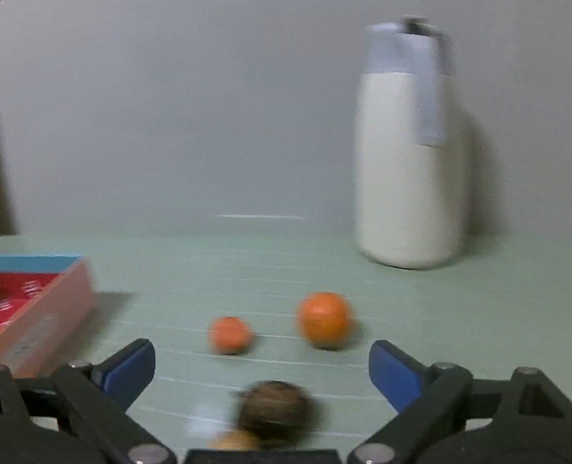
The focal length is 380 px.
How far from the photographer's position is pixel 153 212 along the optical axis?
610 millimetres

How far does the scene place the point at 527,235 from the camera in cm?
48.4

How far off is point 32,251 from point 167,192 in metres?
0.263

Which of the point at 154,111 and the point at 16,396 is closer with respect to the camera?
the point at 16,396

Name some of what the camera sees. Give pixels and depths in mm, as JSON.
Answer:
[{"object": "orange", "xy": [323, 319], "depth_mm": 273}, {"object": "table", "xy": [531, 317], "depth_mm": 298}, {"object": "white jug", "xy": [409, 152], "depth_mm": 365}, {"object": "small red-orange fruit", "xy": [230, 335], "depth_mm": 286}, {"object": "brown round fruit", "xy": [275, 412], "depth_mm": 195}]

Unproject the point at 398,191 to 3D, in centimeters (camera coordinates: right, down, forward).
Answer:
(11.6, -4.3, 38.6)

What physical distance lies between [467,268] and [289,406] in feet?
0.963

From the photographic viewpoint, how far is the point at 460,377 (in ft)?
0.272

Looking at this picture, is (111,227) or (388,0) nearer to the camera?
(388,0)

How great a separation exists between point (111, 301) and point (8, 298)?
14.8 centimetres

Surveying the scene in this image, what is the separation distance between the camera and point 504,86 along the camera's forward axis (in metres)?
0.438

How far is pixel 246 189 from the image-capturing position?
1.853 ft

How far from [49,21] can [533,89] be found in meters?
0.811

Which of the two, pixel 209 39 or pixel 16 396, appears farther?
pixel 209 39

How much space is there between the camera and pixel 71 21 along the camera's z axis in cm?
53.0

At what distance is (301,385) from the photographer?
0.251 meters

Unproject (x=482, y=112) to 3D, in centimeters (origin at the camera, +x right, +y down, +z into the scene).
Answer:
(26.8, -16.5, 45.7)

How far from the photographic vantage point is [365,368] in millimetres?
264
